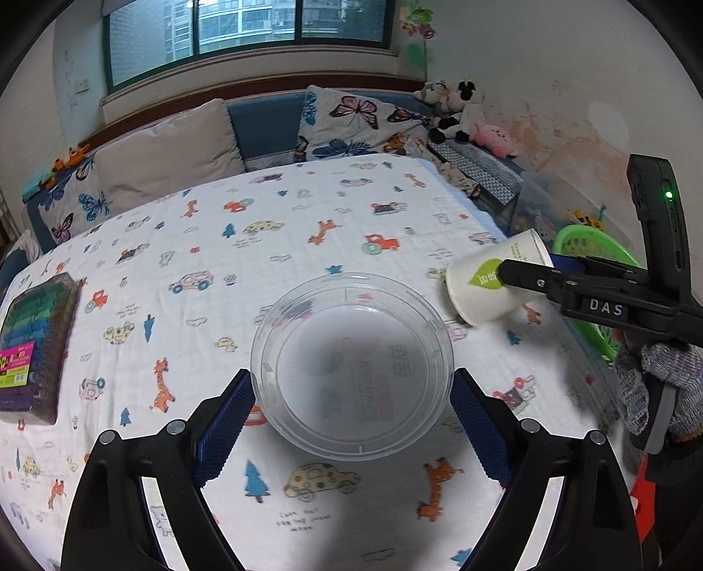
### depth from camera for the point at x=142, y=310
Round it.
9 inches

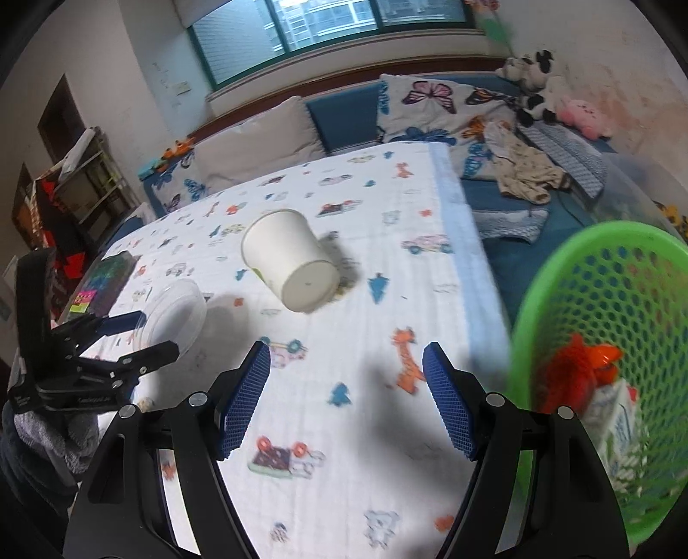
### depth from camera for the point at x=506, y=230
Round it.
24 inches

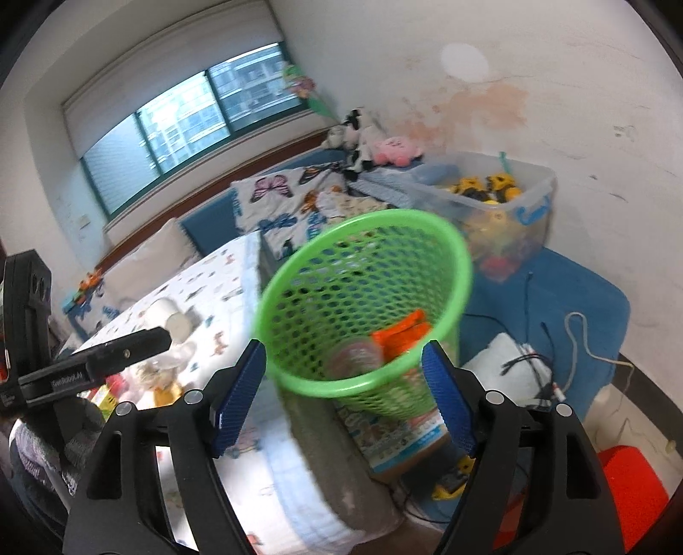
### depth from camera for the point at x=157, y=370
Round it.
11 inches

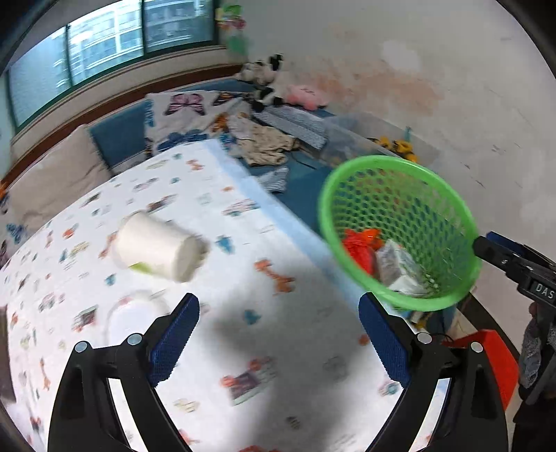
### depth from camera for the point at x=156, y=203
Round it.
12 inches

